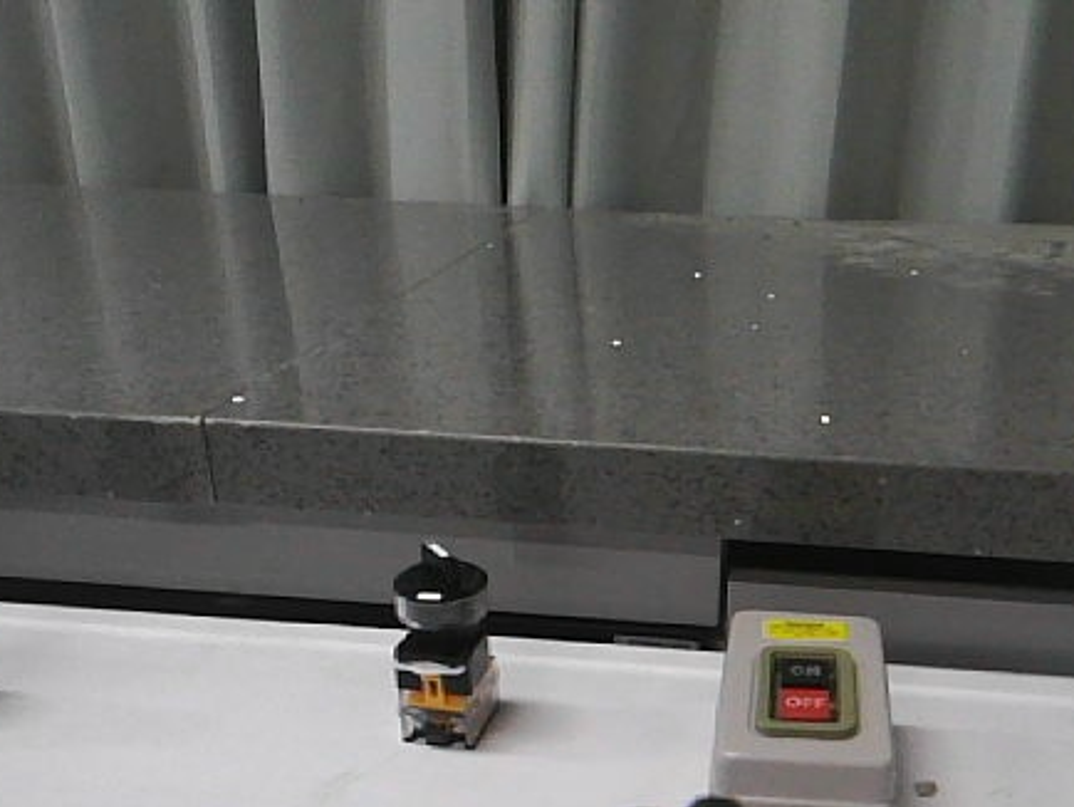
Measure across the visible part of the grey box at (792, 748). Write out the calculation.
Physical size ≈ 5.8 cm
Edge pixels: (714, 743), (899, 757)
Size in the image = √((899 - 714)² + (757 - 743)²) = 186 px
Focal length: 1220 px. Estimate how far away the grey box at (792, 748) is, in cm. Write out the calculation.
Depth = focal length × physical size / size in the image = 1220 × 5.8 / 186 = 38.0 cm
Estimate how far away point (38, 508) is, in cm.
55.6
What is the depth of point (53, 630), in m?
0.550
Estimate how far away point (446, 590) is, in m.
0.449
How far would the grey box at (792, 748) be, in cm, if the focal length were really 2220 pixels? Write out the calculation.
Depth = focal length × physical size / size in the image = 2220 × 5.8 / 186 = 69.2 cm
